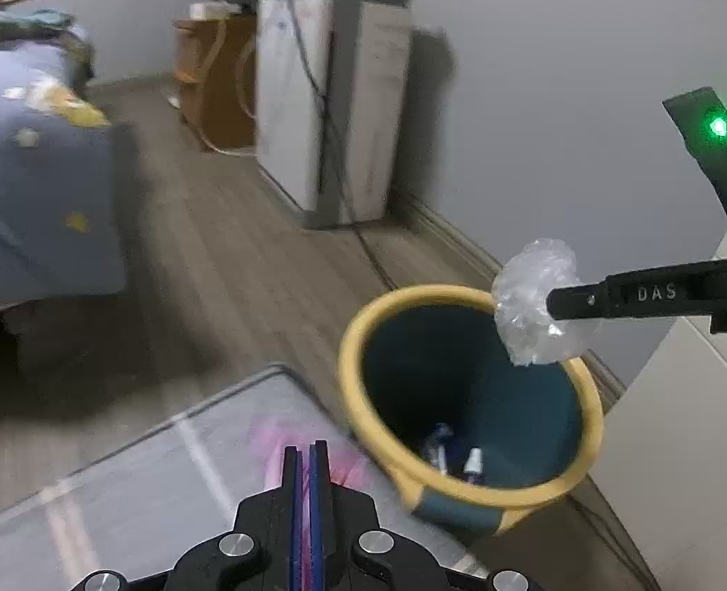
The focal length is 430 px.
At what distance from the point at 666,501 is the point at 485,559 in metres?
0.290

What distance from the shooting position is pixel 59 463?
0.474m

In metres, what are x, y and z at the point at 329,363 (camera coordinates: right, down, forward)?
(-0.056, 0.114, 0.722)

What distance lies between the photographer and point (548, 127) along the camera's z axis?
2.337 feet

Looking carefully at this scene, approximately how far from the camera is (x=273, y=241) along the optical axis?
3.253ft

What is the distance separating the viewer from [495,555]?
48.6 centimetres

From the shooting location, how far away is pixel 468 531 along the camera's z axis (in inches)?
11.05

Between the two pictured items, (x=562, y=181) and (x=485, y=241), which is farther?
(x=485, y=241)

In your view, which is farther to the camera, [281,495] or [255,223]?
[255,223]

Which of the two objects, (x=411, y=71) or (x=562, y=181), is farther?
(x=411, y=71)

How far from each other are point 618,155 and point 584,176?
0.273 feet

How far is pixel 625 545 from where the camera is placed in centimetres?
50.6

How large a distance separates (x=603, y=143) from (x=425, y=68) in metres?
0.492

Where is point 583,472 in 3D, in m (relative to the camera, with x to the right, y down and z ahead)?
(0.190, 0.139, 0.306)

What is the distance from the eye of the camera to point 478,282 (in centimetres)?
95.7

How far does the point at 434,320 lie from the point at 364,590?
41.8 cm

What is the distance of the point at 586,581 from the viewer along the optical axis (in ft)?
1.506
